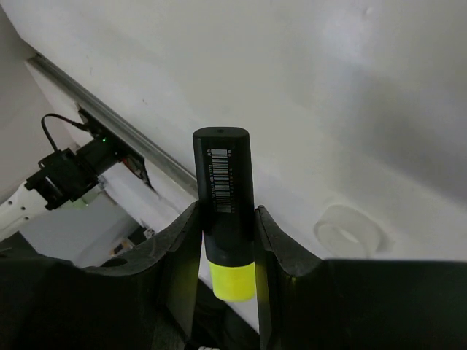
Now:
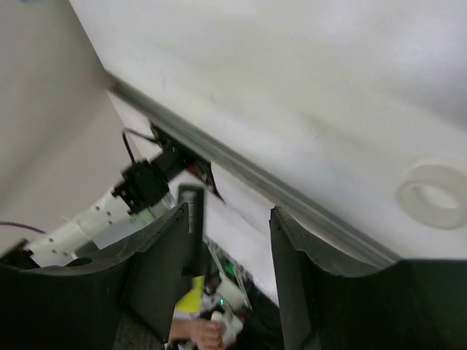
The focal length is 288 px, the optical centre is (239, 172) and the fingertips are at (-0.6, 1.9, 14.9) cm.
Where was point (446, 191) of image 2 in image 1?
[352, 234]
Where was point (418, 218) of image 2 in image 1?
[329, 251]
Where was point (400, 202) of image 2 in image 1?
[316, 236]
